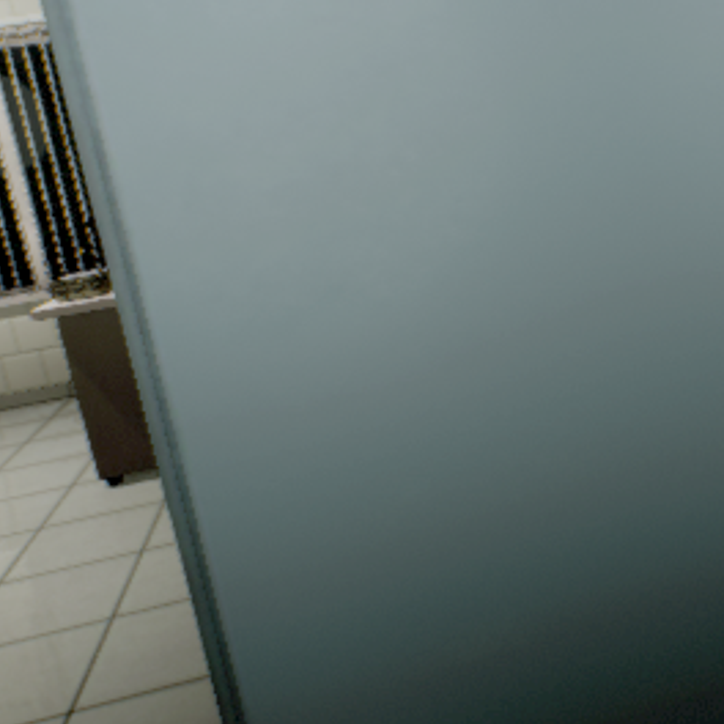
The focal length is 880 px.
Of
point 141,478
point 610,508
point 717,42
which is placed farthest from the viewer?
point 141,478

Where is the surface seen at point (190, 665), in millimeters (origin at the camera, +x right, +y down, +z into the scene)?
(-452, 847, 2685)

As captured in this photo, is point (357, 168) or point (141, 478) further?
point (141, 478)

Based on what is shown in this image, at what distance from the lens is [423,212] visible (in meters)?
1.21

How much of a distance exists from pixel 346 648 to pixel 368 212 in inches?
25.7

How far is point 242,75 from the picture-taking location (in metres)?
1.18

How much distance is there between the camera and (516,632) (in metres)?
1.36

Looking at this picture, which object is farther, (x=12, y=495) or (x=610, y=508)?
(x=12, y=495)

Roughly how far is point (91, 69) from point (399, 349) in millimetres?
535

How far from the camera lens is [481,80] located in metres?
1.16

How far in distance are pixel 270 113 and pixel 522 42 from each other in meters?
0.35

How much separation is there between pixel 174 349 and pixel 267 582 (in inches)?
14.5

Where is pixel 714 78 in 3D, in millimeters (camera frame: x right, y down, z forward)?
(494, -400, 1140)

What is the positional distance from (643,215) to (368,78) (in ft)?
1.39

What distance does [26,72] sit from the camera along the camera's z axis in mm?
6175

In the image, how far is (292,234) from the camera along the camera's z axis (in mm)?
1224

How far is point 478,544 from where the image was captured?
4.34 feet

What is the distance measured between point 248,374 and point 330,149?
13.0 inches

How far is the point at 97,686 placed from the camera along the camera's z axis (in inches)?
106

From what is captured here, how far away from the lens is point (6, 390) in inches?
255

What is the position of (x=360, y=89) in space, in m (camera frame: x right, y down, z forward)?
(0.00, -0.37, 1.17)

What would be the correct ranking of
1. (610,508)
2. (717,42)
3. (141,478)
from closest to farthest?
(717,42) → (610,508) → (141,478)

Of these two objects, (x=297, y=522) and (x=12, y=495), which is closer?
(x=297, y=522)
